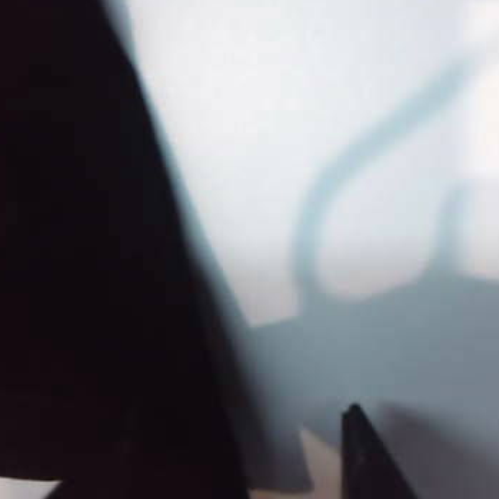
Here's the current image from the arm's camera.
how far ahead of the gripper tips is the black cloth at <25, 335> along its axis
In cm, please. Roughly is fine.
3

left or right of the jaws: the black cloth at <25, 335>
left

